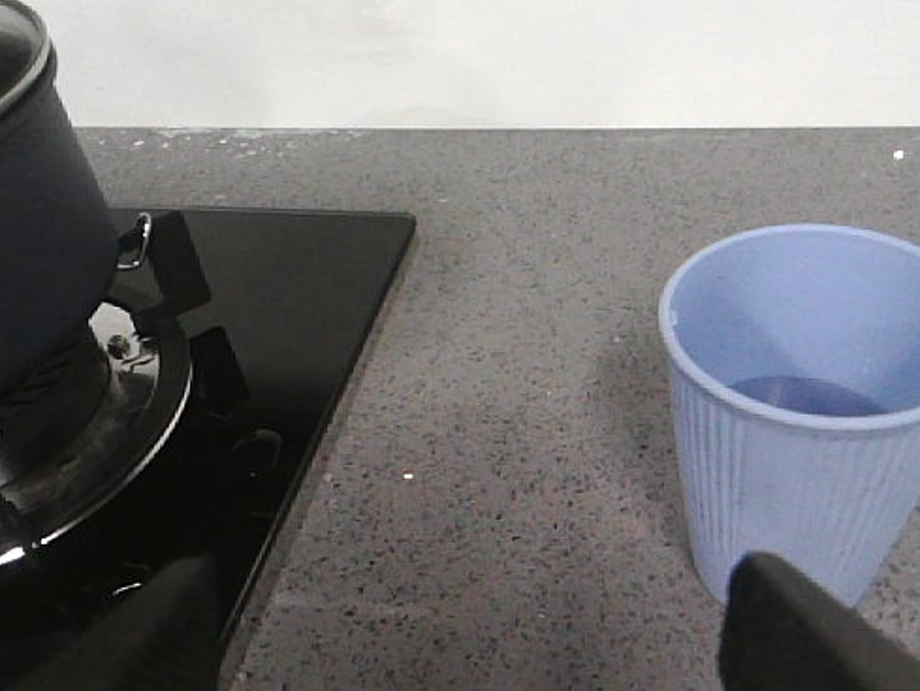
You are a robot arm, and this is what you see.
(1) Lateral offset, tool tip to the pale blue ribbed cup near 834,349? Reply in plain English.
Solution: Measured sideways from the fingers, the position of the pale blue ribbed cup near 834,349 is 0.108m to the right.
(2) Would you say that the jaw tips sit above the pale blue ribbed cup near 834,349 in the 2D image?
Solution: No.
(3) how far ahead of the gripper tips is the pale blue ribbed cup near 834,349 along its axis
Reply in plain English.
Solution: Along the gripper's pointing direction, the pale blue ribbed cup near 834,349 lies ahead of the fingertips by 0.165m.
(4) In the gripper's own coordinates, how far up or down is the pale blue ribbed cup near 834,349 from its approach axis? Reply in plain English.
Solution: The up/down offset of the pale blue ribbed cup near 834,349 from the tool axis, in gripper coordinates, is 0.021m down.
